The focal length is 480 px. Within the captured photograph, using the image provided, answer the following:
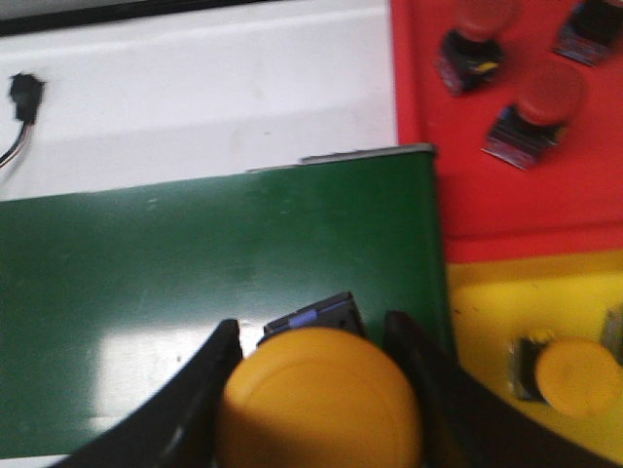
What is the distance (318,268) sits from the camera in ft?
0.870

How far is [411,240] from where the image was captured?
262mm

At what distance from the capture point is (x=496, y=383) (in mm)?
300

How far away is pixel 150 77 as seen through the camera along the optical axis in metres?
0.394

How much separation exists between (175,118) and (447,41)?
0.690ft

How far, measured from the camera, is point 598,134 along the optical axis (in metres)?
0.332

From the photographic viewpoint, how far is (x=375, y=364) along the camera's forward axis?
0.083 metres

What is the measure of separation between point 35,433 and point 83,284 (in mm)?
82

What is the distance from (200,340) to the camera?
0.264m

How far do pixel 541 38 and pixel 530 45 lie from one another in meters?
0.010

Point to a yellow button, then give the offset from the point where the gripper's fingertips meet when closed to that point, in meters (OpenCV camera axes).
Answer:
(320, 400), offset (-0.001, -0.003, -0.037)

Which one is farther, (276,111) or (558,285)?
(276,111)

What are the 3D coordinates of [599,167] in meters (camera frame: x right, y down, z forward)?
(0.195, -0.037, 0.325)

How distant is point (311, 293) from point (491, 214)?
145mm

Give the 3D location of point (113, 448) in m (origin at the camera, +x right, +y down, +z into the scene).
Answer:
(-0.026, 0.030, 0.065)

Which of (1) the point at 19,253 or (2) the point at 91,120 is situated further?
(2) the point at 91,120

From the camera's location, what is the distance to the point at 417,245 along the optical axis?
26.1 centimetres

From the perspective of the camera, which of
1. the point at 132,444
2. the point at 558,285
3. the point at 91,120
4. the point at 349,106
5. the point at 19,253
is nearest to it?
the point at 132,444
